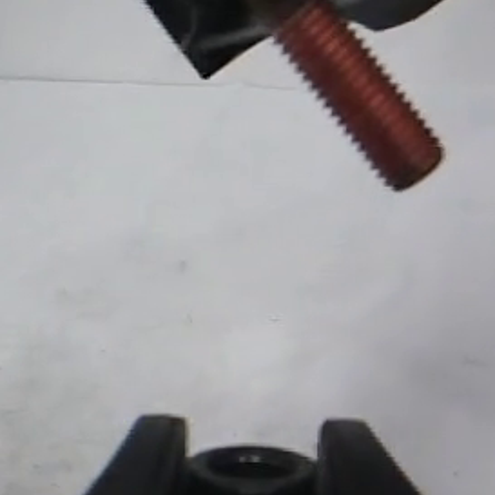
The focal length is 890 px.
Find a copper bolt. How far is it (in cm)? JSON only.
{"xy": [321, 46], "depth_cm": 11.0}
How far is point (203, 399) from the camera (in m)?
0.415
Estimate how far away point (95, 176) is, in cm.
63.9
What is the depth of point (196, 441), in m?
0.391
